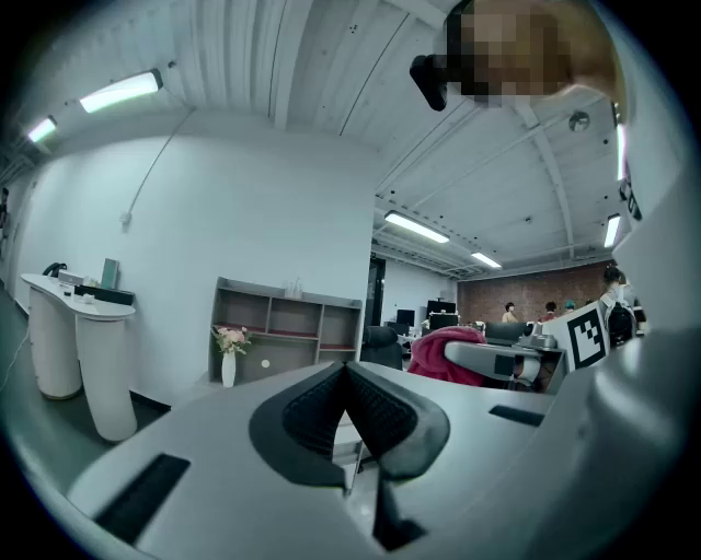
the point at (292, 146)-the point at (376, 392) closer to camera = the point at (376, 392)
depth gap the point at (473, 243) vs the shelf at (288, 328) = 7.5 feet
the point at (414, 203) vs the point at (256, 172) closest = the point at (256, 172)
